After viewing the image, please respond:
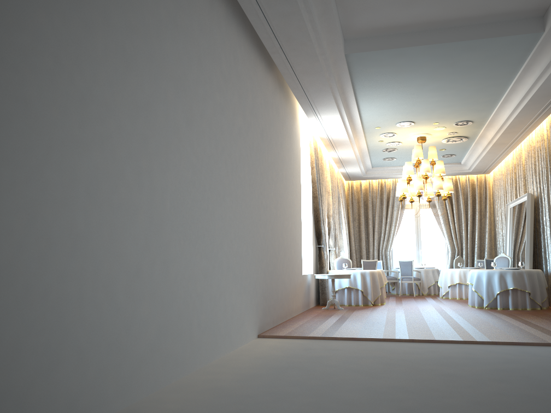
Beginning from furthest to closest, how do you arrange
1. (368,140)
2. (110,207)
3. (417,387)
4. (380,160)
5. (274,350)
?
(380,160) → (368,140) → (274,350) → (417,387) → (110,207)

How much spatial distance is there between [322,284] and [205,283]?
7.08 m

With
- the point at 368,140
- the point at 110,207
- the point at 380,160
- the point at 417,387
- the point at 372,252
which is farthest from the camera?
the point at 372,252

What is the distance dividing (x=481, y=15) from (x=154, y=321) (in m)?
6.29

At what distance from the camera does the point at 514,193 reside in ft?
44.7

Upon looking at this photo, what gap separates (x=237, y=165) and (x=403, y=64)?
3.83 metres

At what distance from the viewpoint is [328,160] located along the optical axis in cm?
1416

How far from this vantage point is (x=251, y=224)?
668cm

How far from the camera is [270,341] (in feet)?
21.0

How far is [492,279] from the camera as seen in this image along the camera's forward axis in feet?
34.5

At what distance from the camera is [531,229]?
37.3 ft

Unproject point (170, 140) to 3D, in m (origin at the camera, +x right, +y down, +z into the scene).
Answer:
(-0.93, -0.59, 4.32)

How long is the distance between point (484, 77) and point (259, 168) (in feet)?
15.4

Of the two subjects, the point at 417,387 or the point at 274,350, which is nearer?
the point at 417,387

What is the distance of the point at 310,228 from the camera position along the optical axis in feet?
38.2

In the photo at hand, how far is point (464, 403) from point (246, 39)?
208 inches

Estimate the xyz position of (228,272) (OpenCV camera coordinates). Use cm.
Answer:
(-55, 77, 567)

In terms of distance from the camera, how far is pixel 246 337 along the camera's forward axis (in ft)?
20.6

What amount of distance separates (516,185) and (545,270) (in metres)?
3.21

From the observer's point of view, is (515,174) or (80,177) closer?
(80,177)

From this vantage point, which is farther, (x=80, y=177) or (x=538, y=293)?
(x=538, y=293)

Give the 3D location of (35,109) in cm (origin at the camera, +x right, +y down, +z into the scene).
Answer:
(-133, -54, 268)

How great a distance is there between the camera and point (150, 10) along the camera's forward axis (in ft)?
13.2
